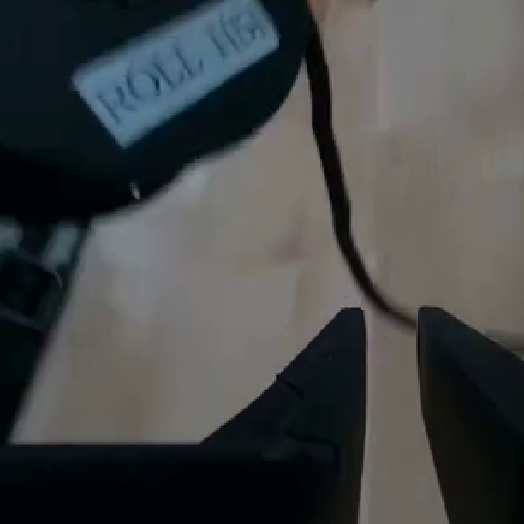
Q: Can I get the width of the small white label @ (146, 81)? (in inches)
A: 0.5
Q: i need the depth for the small white label @ (146, 81)
(in inches)
A: 3.1
